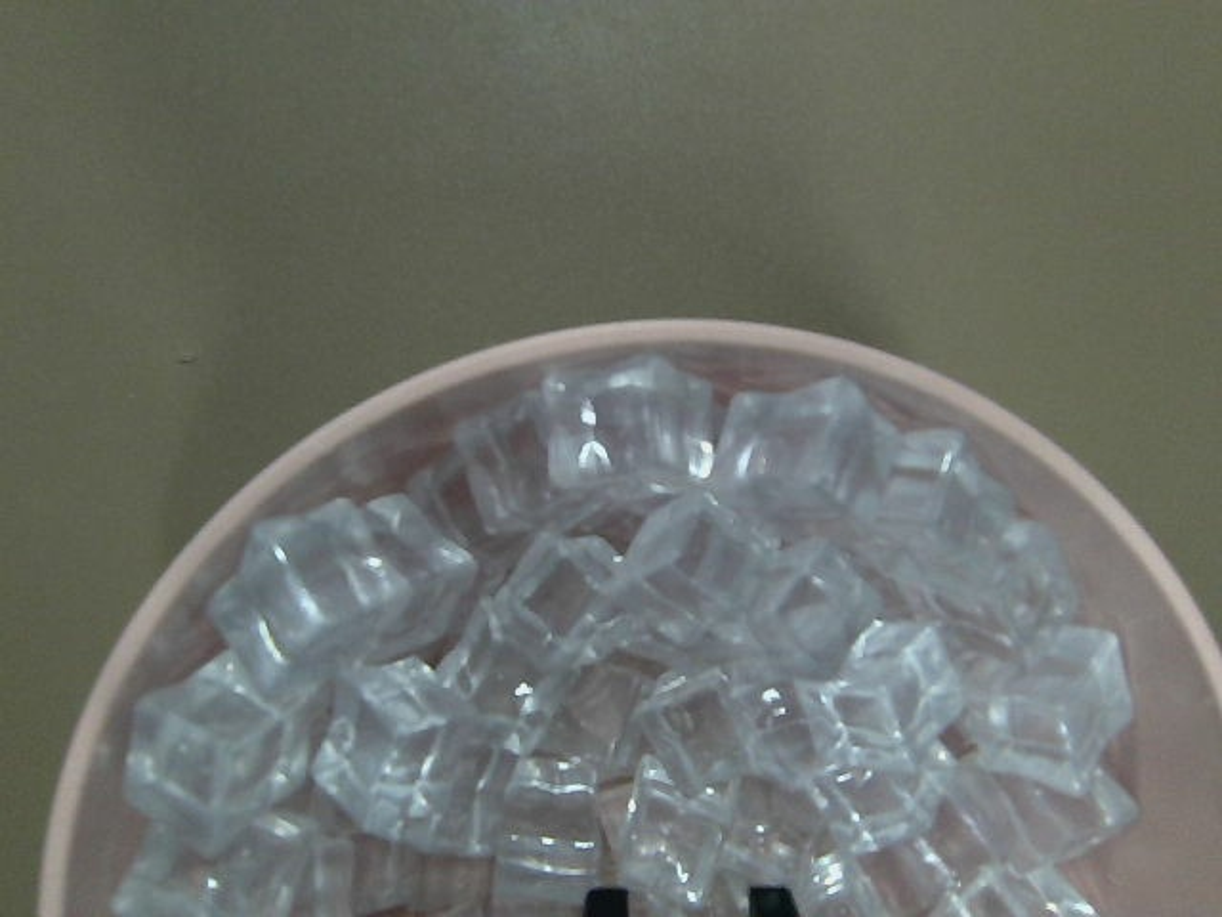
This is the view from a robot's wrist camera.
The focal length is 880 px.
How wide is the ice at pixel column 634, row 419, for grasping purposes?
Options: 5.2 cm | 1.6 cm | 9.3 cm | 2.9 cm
2.9 cm
